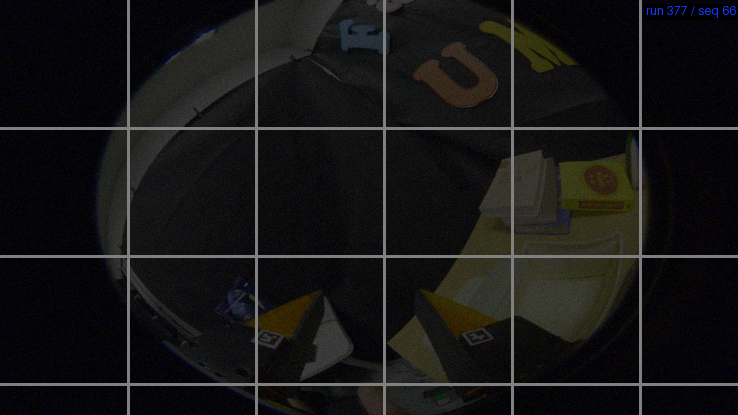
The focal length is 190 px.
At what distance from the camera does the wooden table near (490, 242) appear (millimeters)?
508 millimeters.
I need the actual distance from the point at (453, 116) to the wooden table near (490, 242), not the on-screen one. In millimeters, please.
629 millimeters.
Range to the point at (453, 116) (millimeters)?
680 millimeters.
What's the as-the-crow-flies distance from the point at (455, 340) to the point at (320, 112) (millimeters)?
1018 millimeters.
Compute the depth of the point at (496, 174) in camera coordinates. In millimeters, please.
550 millimeters.
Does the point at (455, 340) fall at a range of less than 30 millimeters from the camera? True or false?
False.
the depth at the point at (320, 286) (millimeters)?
818 millimeters.
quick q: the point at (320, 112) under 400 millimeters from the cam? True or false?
False.
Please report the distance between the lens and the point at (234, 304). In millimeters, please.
591 millimeters.
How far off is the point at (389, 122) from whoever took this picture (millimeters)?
887 millimeters.
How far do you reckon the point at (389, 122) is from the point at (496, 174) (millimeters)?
630 millimeters.
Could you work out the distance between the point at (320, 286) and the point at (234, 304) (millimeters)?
487 millimeters.
